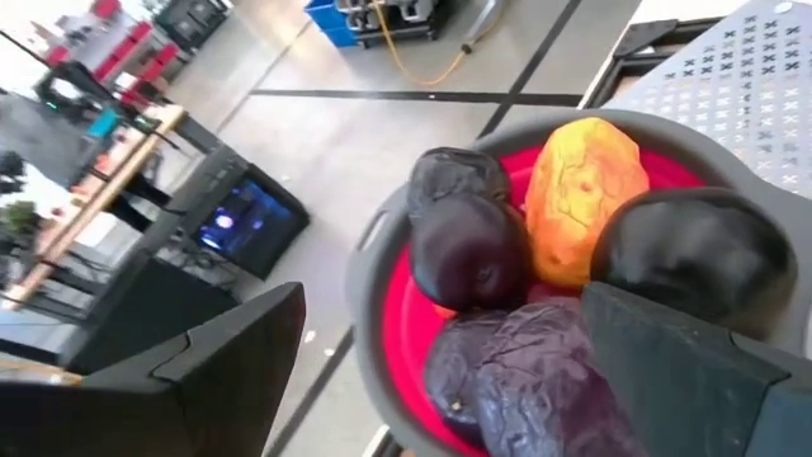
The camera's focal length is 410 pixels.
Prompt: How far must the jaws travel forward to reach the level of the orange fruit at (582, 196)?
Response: 7.6 centimetres

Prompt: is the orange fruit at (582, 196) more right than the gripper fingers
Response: yes

